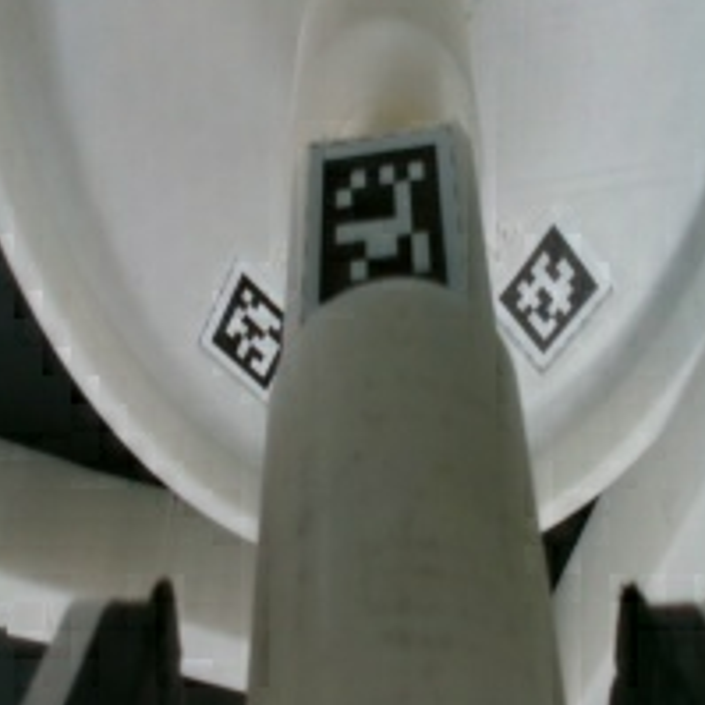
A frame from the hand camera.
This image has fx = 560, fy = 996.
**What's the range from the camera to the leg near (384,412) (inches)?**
2.9 inches

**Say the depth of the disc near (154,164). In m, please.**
0.148 metres

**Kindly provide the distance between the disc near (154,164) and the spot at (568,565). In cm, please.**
16.2 centimetres

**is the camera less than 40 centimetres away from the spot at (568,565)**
yes

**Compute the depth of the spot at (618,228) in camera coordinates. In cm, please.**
15.1 centimetres

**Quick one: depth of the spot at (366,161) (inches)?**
3.4 inches

